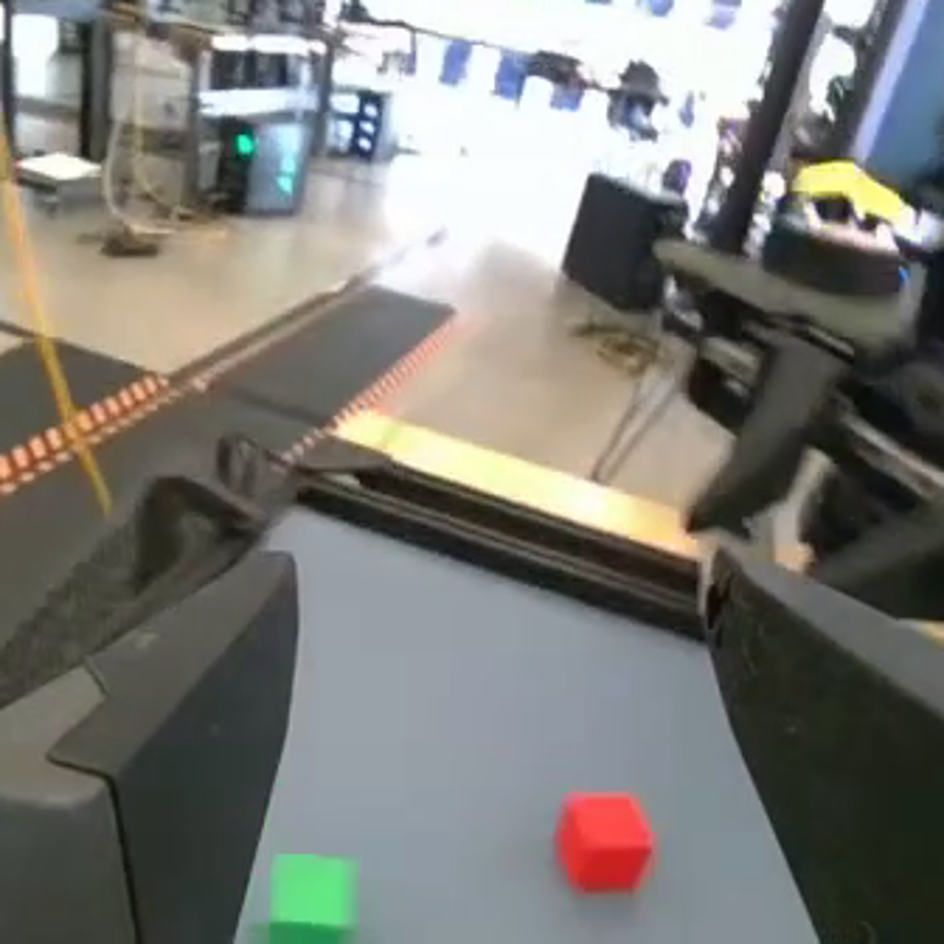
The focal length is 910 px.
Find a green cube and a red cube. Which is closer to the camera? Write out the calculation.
Green cube: at (313, 897), depth ≈ 33.6 cm
Red cube: at (602, 833), depth ≈ 39.3 cm
Compare the depths: 33.6 < 39.3
Closer to the camera: green cube
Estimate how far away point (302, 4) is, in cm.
475.4
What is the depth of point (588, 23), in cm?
490.8
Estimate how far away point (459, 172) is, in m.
5.379
